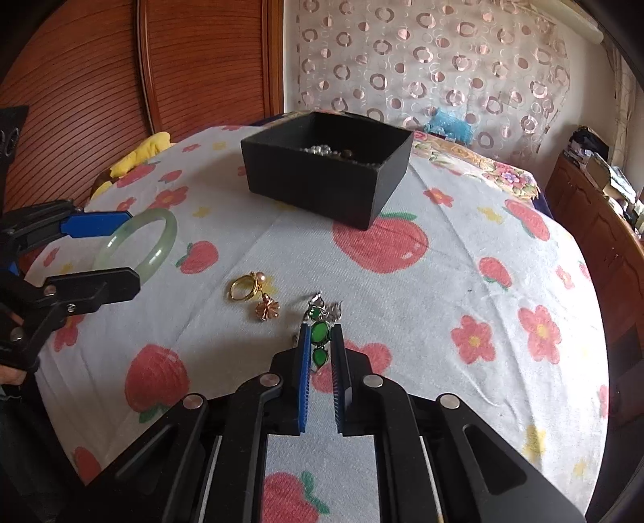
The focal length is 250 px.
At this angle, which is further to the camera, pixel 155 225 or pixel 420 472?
pixel 155 225

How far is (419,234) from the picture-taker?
0.20m

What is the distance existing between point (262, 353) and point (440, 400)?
0.316 ft

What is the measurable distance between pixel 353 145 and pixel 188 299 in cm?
23.9

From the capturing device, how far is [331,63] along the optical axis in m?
1.54

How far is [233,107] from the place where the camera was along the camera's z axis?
37.59 inches

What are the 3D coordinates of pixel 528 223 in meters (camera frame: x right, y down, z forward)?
(0.258, -0.059, 0.223)

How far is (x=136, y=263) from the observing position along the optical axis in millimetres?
171

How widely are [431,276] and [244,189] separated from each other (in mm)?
195

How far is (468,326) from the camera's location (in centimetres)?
14.0

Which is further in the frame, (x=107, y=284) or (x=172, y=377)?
(x=172, y=377)

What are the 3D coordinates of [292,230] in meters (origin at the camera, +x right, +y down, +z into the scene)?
(-0.022, -0.032, 0.195)

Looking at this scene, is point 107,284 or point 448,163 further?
point 448,163

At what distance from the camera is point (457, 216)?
217 mm

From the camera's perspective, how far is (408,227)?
0.661 feet

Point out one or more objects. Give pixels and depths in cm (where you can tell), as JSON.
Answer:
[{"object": "gold ring", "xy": [243, 287]}, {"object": "pale green jade bangle", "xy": [165, 241]}, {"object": "open black box", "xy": [322, 188], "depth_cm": 18.6}, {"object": "yellow plush toy", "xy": [149, 149], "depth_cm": 48.1}, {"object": "green-stone silver pendant", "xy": [320, 331], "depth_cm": 11.8}]

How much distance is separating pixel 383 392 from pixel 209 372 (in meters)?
0.10

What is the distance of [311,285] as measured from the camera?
16.1cm
